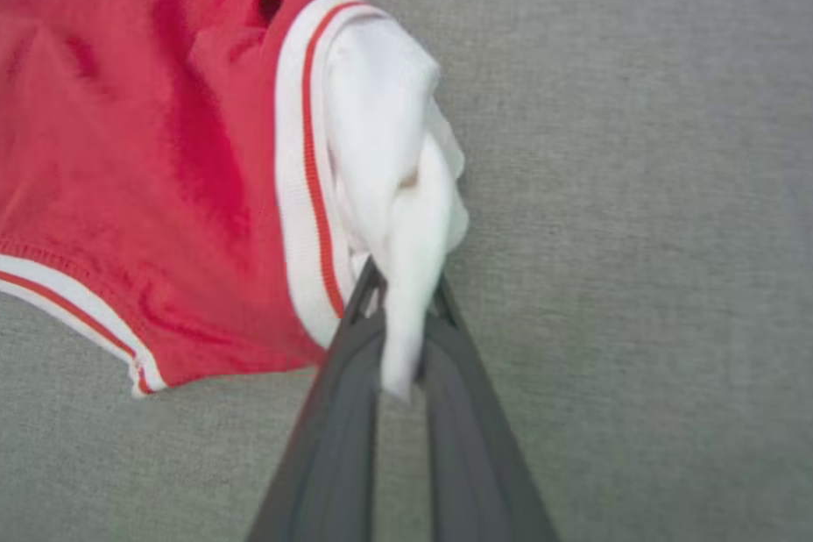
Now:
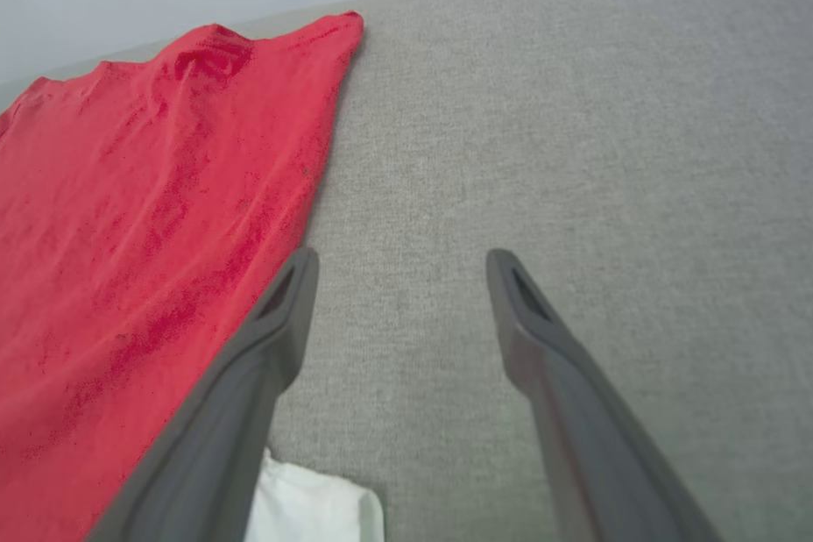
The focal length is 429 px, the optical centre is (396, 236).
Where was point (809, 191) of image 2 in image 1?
out of view
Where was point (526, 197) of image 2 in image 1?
[583, 38]
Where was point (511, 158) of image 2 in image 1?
out of view
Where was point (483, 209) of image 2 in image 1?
[534, 43]
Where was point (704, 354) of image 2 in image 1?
[731, 222]
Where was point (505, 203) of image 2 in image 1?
[559, 41]
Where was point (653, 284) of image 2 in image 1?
[698, 148]
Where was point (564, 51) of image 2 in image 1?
out of view
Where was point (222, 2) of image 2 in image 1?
out of view
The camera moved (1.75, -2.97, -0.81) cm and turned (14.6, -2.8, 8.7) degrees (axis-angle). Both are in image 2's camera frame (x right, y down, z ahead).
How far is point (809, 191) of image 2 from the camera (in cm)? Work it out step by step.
Same point in image 1: out of view, so can't triangulate
Estimated depth ≈ 17.7 cm
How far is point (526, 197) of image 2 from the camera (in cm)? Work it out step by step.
Same point in image 1: (583, 38)
Lens distortion: small
Corrected for the turn = (583, 38) rotated by (-14.6, 2.8, -8.7) degrees = (569, 131)
Disparity in y = 131 - 197 = -66 px
Pixels from centre = 131 - 236 = -105 px
Depth = (focal length · move down - pixels from centre · move ahead) / disparity = (429 · (-2.97) - (-105) · (-0.81)) / (-66) = (-1274.13 - 85.05) / (-66) = -1359.18 / (-66) = 20.6 cm
